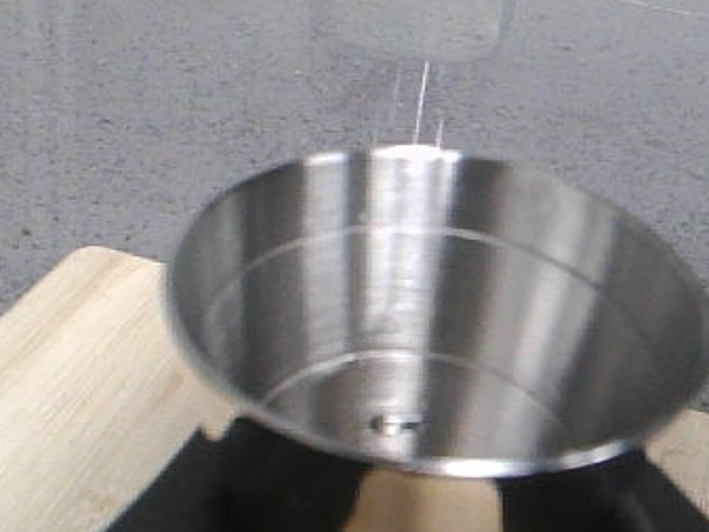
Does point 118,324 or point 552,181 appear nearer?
point 552,181

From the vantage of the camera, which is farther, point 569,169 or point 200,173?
point 569,169

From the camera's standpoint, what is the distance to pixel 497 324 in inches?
4.56

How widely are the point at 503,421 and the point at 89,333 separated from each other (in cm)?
22.7

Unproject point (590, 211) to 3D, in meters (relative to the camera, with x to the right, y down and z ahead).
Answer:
(0.024, -0.006, 0.106)

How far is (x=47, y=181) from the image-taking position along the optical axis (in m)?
0.42

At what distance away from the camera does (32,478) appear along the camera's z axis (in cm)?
27.3

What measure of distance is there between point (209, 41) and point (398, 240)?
1.571 ft

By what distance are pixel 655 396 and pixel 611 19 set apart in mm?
640

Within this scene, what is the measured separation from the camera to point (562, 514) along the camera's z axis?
8.4cm

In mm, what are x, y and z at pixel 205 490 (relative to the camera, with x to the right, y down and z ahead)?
(-13, 19, 93)

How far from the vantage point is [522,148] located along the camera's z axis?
50.7 cm

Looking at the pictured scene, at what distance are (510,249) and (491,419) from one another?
0.066 feet

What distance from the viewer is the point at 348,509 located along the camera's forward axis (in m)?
0.08

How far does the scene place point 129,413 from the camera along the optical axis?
296 millimetres

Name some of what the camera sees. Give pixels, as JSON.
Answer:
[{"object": "thin clear thread", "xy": [419, 106]}]

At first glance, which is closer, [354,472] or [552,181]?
[354,472]

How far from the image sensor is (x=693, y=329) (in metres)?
0.09
